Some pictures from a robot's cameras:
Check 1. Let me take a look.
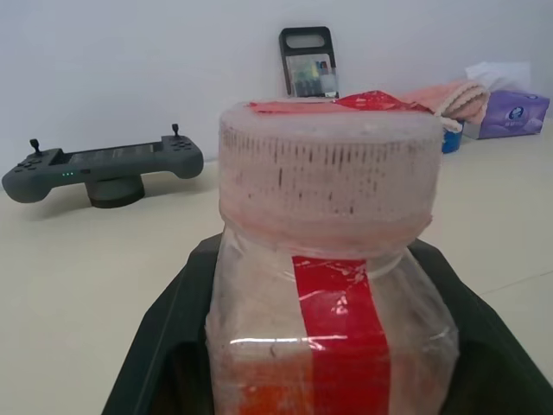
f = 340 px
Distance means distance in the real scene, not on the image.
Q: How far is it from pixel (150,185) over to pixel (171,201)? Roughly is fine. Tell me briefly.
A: approx 66 mm
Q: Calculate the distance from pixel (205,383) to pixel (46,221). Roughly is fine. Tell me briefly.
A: ~407 mm
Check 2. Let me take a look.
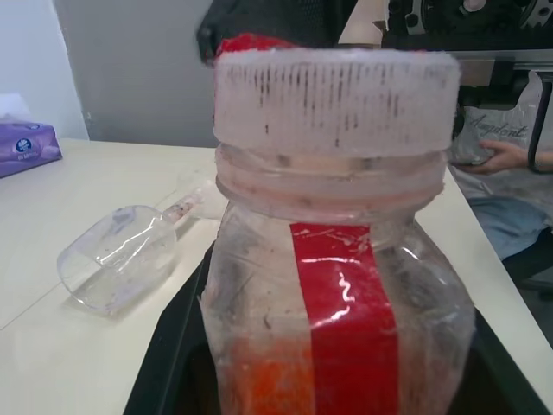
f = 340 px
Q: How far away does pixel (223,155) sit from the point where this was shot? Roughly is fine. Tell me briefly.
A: Looks like 66 mm.
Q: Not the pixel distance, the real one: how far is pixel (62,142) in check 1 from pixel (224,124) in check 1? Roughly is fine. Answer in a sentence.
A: It comes to 505 mm.
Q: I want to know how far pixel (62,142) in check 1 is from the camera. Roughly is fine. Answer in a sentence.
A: It's about 471 mm away.
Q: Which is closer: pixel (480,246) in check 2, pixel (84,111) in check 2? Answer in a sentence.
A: That's pixel (480,246) in check 2.
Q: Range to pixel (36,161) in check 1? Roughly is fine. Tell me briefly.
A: Maybe 386 mm.
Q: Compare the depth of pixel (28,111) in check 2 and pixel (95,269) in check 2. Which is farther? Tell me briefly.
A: pixel (28,111) in check 2
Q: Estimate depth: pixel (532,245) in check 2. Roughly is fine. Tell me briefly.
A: 888 mm or so.
